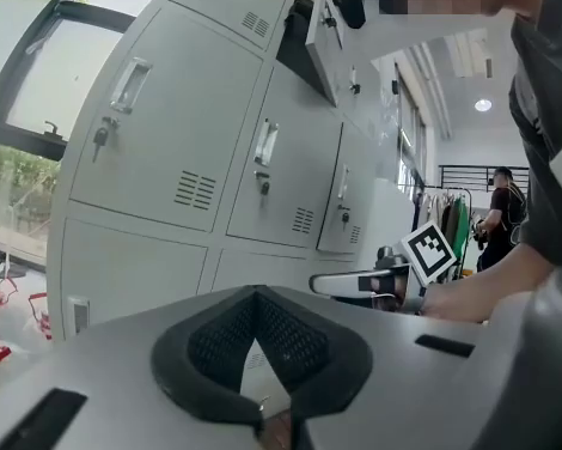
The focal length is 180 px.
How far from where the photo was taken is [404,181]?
3.152 metres

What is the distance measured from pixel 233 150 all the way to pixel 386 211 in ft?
2.425

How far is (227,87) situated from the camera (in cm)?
28.9

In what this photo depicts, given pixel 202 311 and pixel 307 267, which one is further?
pixel 307 267

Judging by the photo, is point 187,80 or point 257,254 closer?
point 187,80

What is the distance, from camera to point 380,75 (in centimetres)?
163.1

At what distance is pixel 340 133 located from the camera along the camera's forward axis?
53.4cm

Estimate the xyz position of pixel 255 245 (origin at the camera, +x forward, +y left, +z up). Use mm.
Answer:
(410, 57, -48)

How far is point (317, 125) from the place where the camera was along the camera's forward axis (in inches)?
18.23

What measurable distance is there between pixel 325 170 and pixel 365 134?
306 millimetres

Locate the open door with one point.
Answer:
[315,25]

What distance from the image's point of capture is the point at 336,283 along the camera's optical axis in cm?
24.5

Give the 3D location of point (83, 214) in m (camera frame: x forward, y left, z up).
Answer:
(0.187, 0.311, 0.002)

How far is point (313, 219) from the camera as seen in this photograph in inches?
20.38

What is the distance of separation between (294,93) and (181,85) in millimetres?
286

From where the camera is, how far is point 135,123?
207 mm

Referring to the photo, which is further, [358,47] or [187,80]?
[358,47]

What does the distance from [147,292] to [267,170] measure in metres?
0.351
